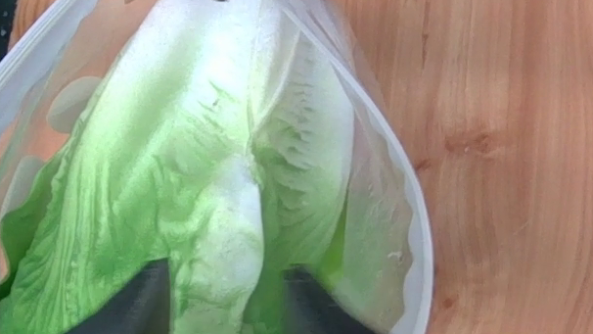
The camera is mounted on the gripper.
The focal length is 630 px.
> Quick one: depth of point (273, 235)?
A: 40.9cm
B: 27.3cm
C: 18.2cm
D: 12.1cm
C
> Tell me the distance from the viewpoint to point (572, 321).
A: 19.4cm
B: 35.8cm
B
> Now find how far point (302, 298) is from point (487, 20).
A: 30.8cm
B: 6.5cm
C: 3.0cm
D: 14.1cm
A
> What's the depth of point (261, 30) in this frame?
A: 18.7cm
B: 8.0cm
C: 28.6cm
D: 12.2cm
A
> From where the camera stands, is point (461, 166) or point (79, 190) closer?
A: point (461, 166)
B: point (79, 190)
B
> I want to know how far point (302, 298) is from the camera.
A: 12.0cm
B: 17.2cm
A
